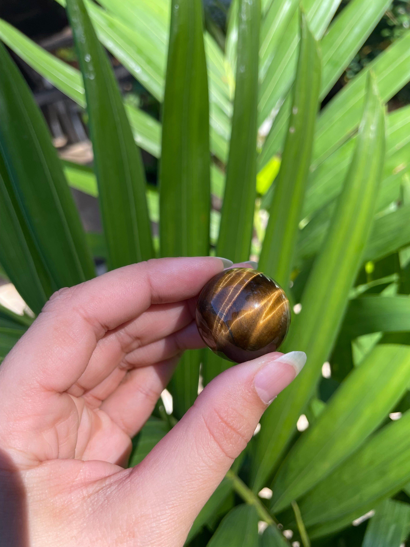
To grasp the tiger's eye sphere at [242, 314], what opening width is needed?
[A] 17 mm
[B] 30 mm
B
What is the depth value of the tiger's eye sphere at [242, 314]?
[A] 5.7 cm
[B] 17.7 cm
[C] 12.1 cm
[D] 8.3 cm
B
